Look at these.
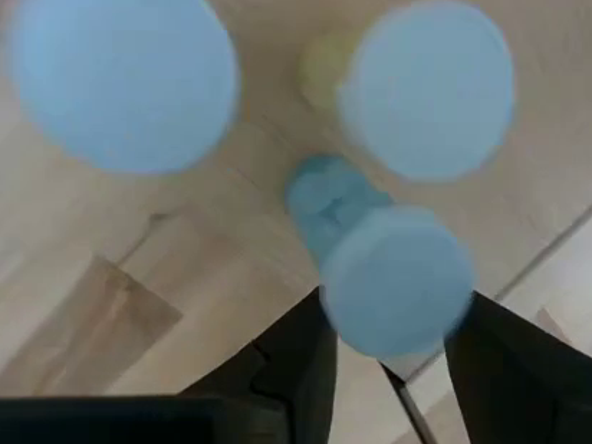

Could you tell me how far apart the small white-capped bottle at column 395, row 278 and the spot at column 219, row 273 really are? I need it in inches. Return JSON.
{"result_in": 4.6}
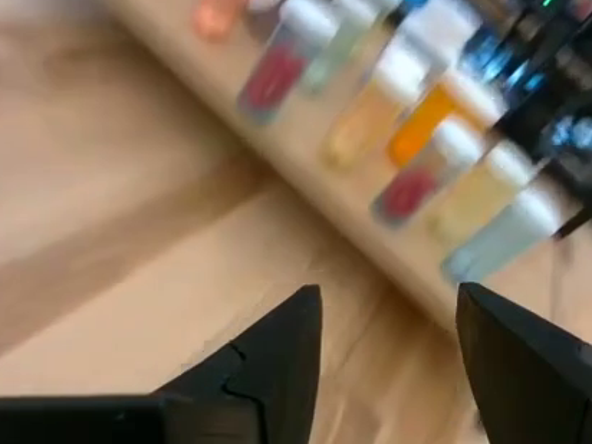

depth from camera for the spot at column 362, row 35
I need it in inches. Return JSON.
{"result_in": 11.2}
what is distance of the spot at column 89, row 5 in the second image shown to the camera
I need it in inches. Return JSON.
{"result_in": 11.6}
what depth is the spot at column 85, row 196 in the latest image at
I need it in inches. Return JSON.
{"result_in": 8.3}
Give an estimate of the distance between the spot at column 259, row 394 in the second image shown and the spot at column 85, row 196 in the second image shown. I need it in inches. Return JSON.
{"result_in": 6.9}
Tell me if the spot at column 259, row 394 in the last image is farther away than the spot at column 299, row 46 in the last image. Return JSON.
{"result": false}
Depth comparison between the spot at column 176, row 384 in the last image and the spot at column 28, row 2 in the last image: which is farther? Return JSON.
{"result": "spot at column 28, row 2 in the last image"}
